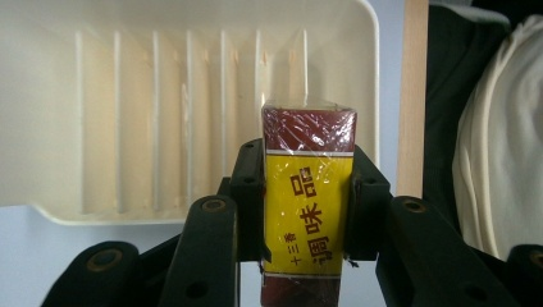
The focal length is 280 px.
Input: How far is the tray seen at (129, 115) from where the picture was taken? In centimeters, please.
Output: 19.3
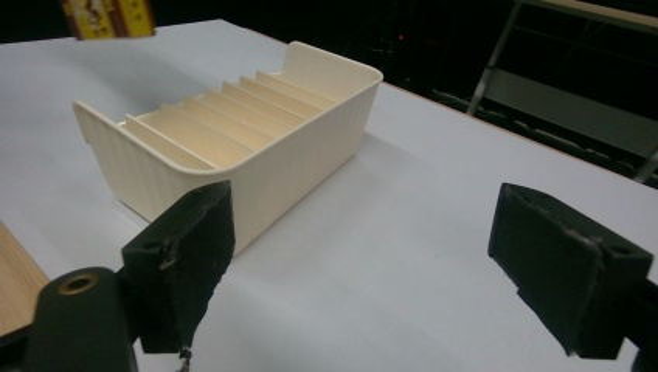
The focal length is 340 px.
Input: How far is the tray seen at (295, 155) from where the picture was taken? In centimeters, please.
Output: 23.3
